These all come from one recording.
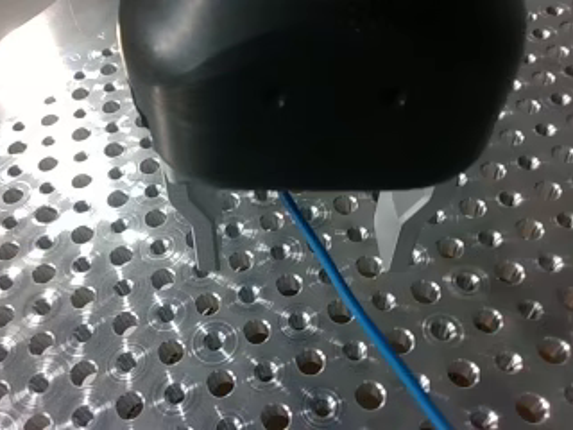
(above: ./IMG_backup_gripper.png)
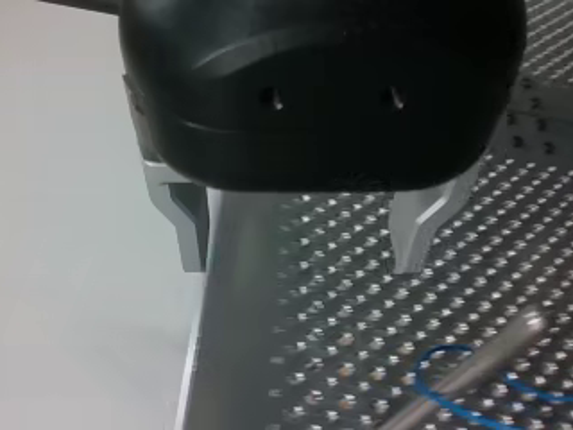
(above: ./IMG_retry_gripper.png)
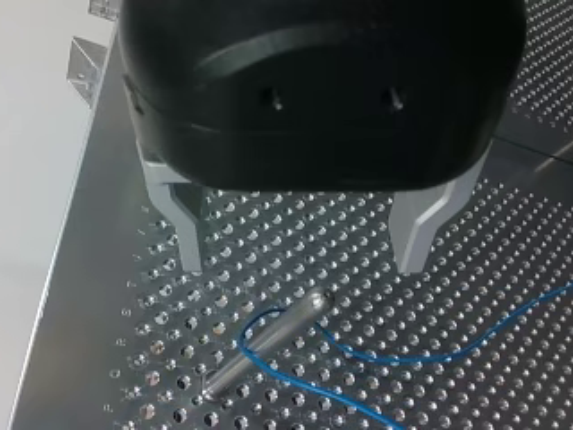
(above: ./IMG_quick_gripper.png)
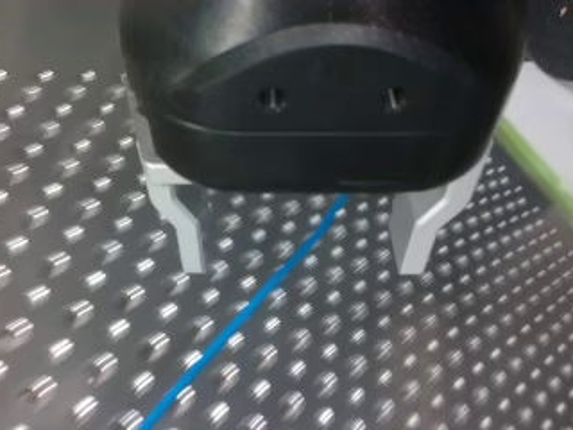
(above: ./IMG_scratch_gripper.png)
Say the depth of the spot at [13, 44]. 237 mm.
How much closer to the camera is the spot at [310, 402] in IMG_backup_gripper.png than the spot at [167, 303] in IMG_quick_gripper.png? 200 mm.
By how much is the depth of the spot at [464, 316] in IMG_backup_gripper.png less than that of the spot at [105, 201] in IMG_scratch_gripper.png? 36 mm.
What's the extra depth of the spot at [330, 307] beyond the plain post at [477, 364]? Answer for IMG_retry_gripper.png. 137 mm.
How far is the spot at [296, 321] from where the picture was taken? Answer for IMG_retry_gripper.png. 345 mm.
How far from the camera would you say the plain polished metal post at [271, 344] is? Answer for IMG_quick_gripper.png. 265 mm.
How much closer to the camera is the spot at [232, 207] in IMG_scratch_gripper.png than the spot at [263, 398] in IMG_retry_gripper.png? 63 mm.
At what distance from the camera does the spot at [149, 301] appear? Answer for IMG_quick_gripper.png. 360 mm.
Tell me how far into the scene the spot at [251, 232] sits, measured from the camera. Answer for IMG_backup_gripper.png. 201 mm.
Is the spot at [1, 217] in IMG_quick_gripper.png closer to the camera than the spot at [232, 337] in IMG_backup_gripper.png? Nope.
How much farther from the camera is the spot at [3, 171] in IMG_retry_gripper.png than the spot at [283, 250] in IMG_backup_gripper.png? 200 mm.
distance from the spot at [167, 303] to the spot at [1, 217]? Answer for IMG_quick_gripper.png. 125 mm.
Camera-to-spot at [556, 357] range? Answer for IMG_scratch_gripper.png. 313 mm.
